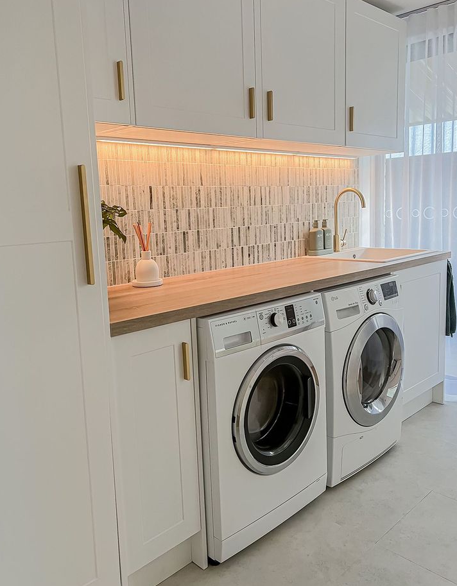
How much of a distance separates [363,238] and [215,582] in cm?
253

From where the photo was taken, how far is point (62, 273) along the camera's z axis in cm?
132

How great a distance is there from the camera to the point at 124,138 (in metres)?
2.11

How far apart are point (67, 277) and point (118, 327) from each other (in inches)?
9.1

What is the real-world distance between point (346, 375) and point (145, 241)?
1.05 meters

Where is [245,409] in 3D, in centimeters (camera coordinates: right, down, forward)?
(6, 41, 180)

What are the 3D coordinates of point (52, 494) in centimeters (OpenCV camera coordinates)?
(-46, 53, 136)

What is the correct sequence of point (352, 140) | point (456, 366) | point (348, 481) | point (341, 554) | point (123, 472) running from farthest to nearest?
point (456, 366)
point (352, 140)
point (348, 481)
point (341, 554)
point (123, 472)

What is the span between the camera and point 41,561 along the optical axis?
1357mm

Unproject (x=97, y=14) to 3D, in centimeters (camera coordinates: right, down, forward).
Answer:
(-42, -90, 165)

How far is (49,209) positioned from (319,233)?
2134 mm

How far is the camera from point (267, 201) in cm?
289

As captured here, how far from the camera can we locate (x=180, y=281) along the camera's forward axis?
2.34m

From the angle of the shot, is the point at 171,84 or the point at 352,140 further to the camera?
the point at 352,140

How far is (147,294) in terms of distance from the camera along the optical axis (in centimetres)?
197

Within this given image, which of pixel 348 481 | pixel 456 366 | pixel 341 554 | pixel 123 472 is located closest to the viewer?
pixel 123 472

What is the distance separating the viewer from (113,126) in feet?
5.98

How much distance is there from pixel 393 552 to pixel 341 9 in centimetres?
250

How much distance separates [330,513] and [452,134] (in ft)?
7.63

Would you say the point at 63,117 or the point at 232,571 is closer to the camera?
the point at 63,117

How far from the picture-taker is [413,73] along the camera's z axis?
3.24 m

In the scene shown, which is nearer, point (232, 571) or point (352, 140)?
point (232, 571)

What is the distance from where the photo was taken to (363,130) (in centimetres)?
289
